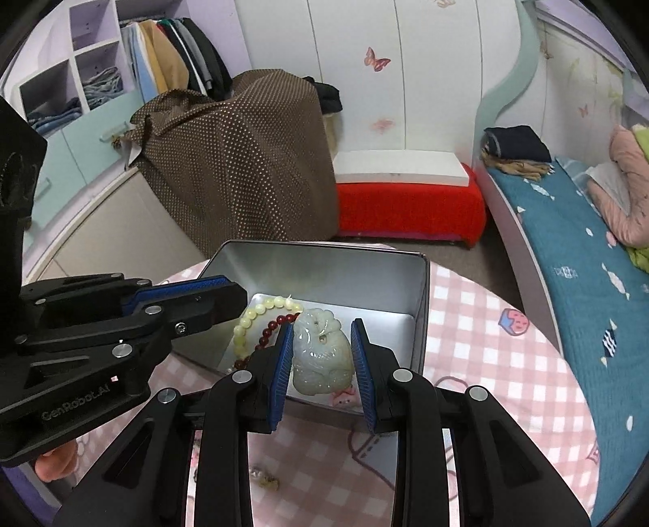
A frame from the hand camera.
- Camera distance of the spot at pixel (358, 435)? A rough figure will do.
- 134 mm
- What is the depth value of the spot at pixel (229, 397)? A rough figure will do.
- 66 mm
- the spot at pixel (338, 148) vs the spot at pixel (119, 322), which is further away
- the spot at pixel (338, 148)
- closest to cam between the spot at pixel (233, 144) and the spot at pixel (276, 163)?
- the spot at pixel (233, 144)
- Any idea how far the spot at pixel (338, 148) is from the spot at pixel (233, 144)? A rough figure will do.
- 874 mm
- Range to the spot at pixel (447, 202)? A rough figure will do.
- 981 mm
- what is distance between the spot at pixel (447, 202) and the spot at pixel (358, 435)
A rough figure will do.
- 1081 mm
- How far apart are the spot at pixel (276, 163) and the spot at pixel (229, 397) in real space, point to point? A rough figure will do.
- 680 mm
